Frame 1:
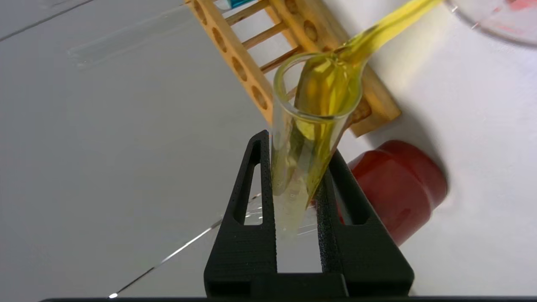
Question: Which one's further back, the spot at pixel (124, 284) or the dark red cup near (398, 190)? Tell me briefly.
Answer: Probably the spot at pixel (124, 284).

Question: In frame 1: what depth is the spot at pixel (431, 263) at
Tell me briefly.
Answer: Roughly 32.0 cm.

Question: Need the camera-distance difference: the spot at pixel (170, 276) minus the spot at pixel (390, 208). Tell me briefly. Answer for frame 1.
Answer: 17.9 cm more distance.

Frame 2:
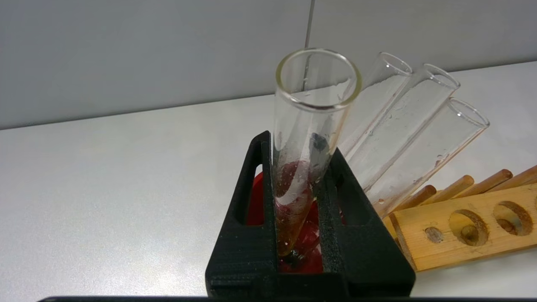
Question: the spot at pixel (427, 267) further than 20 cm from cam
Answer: no

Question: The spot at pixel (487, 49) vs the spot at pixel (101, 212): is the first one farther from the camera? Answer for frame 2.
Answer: yes

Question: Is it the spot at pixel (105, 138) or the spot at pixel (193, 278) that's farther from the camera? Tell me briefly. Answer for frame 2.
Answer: The spot at pixel (105, 138), I'd say.

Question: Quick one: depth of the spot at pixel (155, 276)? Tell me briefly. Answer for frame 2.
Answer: It's about 22.9 cm away.

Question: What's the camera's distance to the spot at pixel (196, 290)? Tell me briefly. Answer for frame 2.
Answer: Roughly 22.3 cm.

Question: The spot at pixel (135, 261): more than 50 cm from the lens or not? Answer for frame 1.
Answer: no

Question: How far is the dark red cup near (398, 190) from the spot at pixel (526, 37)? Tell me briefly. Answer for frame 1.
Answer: About 12.0 cm apart.

